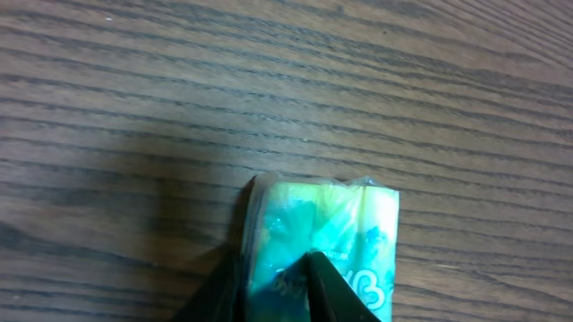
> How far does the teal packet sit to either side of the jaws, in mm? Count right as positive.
14
